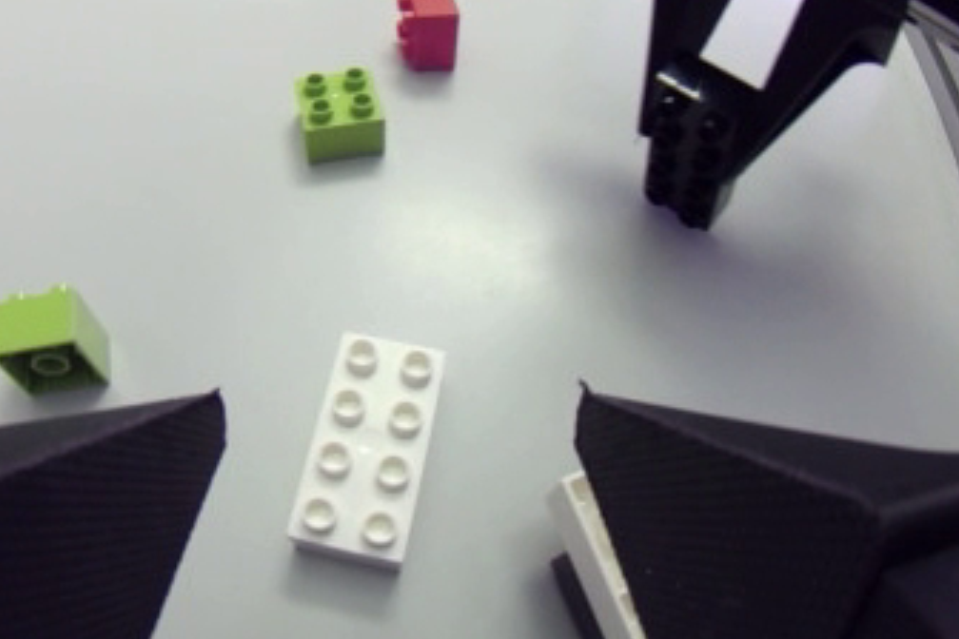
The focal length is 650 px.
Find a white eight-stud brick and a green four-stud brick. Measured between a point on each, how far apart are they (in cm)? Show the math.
White eight-stud brick: pixel (366, 446), depth ≈ 17.0 cm
Green four-stud brick: pixel (343, 112), depth ≈ 24.5 cm
Offset in the image plane ≈ 10.5 cm
Depth offset = 24.5 − 17.0 = 7.5 cm
Straight-line distance = √(offset in the image plane² + depth offset²) = √(10.5² + 7.5²) = 12.9 cm
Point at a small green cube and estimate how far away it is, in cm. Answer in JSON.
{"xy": [47, 335], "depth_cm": 17.2}
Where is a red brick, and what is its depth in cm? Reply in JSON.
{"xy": [426, 24], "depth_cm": 26.9}
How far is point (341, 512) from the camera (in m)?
0.16
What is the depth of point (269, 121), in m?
0.27
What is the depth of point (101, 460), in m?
0.07
